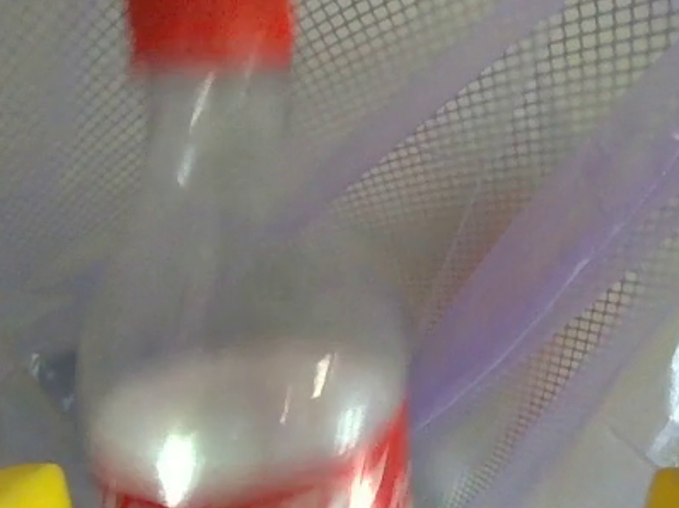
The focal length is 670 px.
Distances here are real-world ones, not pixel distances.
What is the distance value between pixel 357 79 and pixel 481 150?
0.116 feet

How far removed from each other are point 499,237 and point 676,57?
66mm

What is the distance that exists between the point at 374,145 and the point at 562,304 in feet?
0.20

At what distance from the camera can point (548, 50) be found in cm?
13.8

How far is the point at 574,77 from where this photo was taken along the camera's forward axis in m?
0.14

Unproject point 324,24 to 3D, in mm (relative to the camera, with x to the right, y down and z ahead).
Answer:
(-3, -50, 146)

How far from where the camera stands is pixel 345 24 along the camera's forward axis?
0.476 feet

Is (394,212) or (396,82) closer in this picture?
(396,82)

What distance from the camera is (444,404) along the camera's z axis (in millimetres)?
217

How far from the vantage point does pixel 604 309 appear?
0.538 feet

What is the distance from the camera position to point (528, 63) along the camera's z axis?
14.2 centimetres

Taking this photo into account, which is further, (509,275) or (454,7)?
(509,275)

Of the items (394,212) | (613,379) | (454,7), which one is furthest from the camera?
(394,212)

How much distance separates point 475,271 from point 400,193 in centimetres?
3.1

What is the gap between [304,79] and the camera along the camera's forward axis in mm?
158

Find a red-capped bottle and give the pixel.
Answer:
(248, 404)

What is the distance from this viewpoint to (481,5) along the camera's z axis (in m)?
0.14

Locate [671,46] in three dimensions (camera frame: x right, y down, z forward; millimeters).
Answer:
(63, -39, 124)
